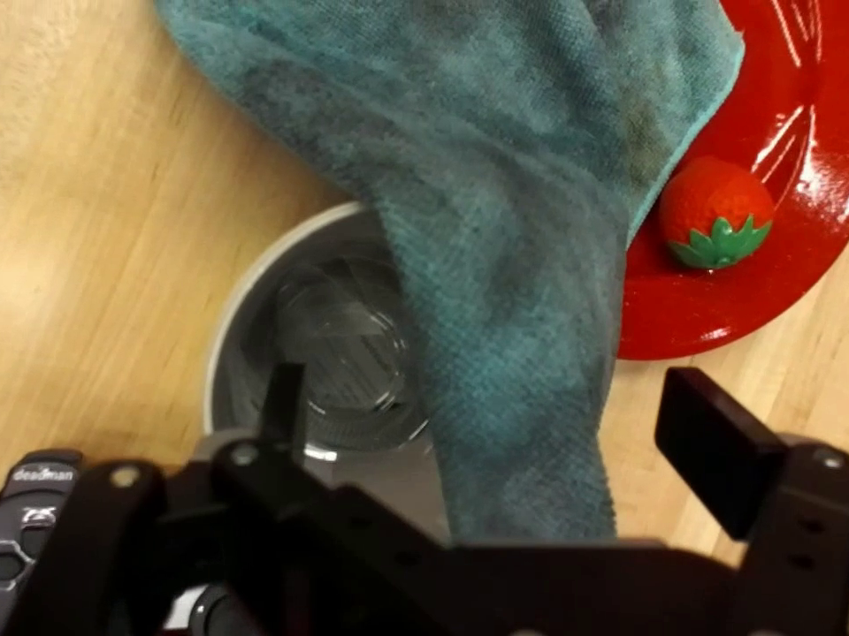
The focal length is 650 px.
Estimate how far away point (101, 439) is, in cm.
25.8
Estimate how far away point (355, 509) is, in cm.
9.3
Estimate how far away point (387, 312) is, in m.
0.21
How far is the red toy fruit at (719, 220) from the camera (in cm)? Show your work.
Physical size: about 4.6 cm
Edge pixels: (675, 177), (752, 253)
Apparent size = sqrt((752 - 675)^2 + (253 - 177)^2) = 108 px
Distance from the camera = focal length * physical size / apparent size = 650 * 4.6 / 108 = 27.7 cm
